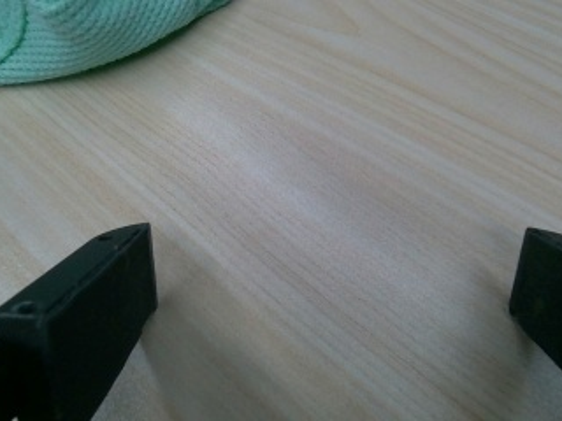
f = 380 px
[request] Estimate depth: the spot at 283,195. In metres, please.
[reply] 0.113
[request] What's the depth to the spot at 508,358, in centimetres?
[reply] 9.0
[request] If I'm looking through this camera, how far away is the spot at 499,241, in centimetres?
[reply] 10.4
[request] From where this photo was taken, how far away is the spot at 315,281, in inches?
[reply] 4.0
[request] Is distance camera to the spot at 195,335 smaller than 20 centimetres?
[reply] yes
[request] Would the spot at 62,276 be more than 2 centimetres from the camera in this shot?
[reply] yes
